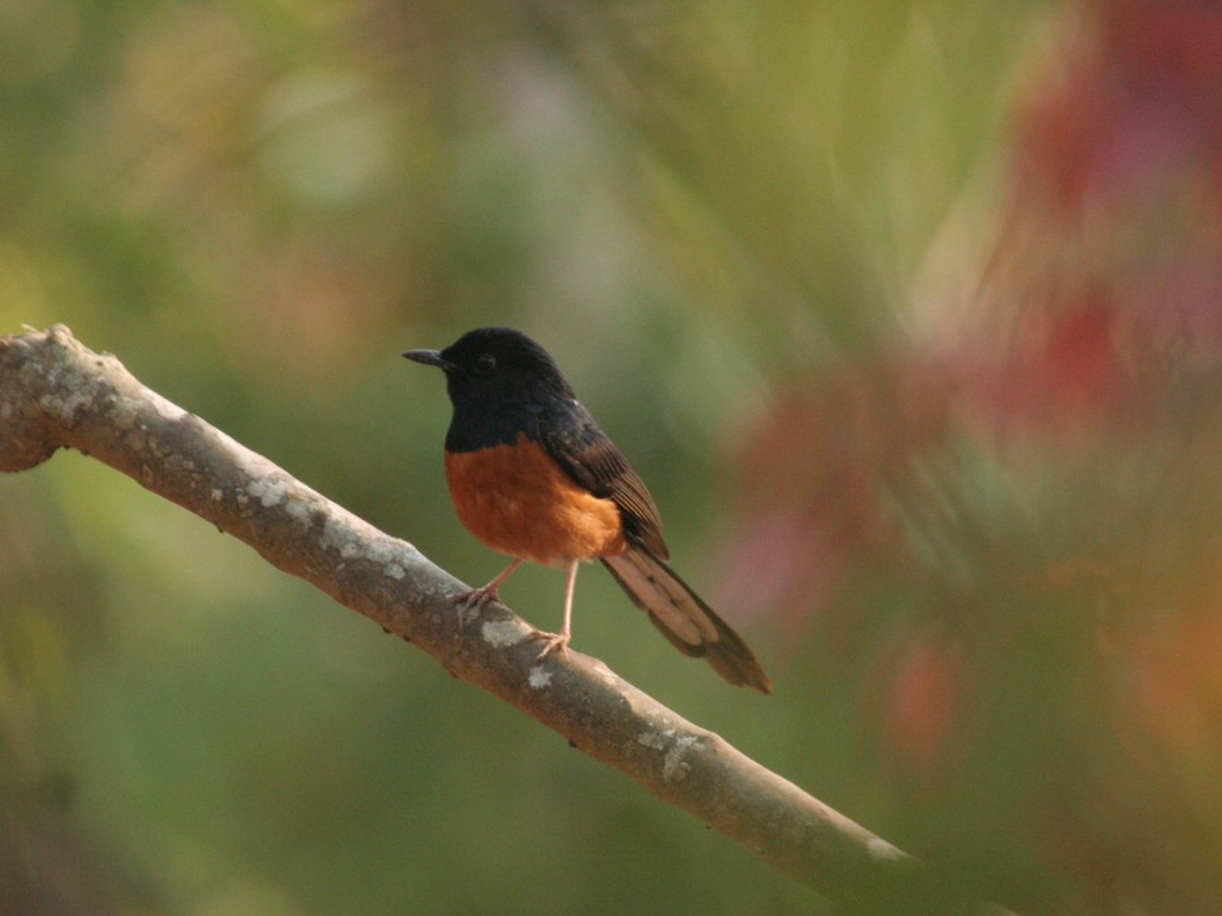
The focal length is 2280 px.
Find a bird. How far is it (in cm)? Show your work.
Position in the image: (564, 493)
Opposite edges: (439, 351), (764, 691)
Span in pixels = √((764 - 439)² + (691 - 351)²) = 470 px
Actual span ≈ 17.0 cm
Depth = focal length · actual span / span in pixels = 2280 · 17.0 / 470 = 82.5 cm
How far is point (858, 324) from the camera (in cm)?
41.9
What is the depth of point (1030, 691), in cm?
42.1
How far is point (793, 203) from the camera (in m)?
0.418
